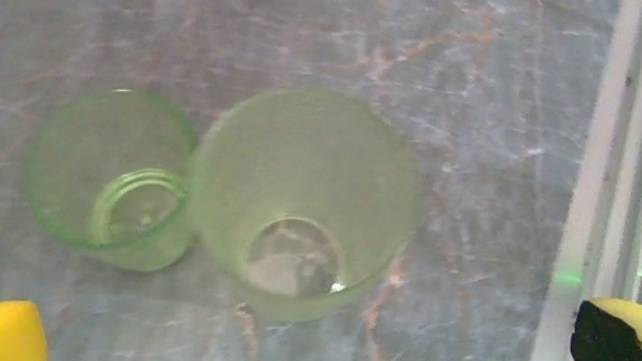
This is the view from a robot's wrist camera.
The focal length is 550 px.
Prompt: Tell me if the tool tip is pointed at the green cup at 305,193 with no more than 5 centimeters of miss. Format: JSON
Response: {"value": false}

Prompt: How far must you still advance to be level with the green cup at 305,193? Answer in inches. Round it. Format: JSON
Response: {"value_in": 7}

